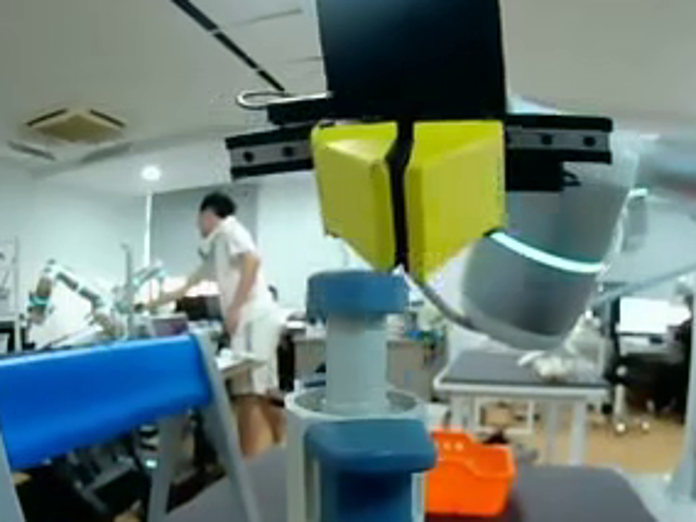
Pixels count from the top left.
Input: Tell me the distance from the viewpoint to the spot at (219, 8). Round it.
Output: ~255 centimeters.
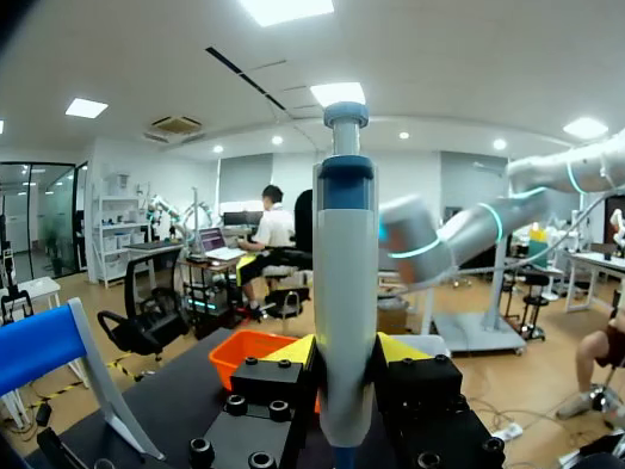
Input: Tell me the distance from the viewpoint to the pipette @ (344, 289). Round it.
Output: ~10 centimeters.
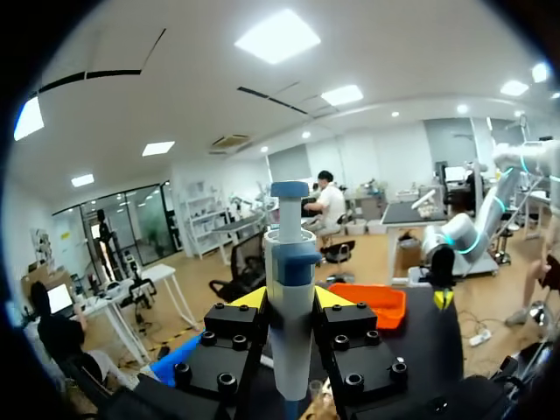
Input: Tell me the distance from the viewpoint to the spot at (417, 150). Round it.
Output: ~388 centimeters.
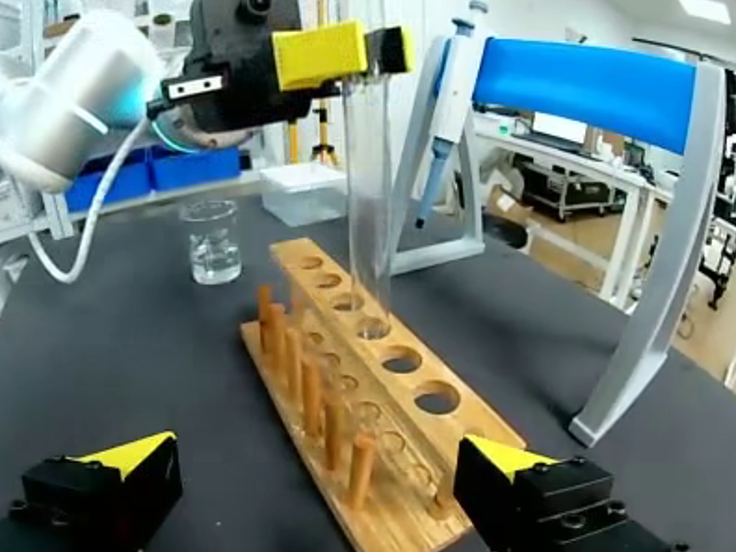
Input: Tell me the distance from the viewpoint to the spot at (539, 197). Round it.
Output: ~308 centimeters.
